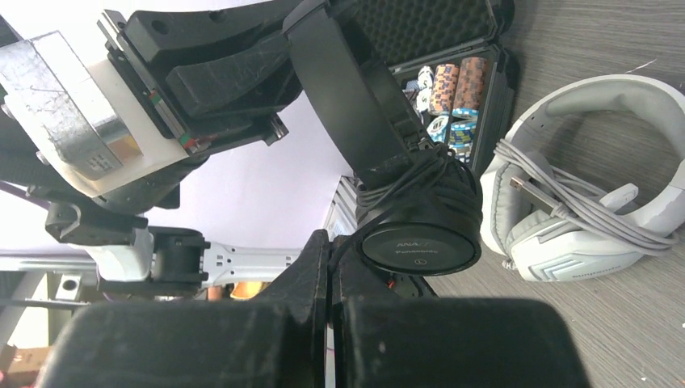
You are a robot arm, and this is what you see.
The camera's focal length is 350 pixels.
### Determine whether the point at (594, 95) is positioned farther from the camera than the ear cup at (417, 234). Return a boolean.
true

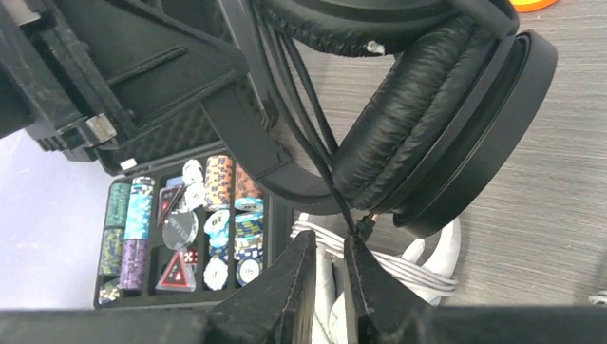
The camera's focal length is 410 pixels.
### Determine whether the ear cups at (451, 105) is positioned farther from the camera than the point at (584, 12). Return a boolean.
false

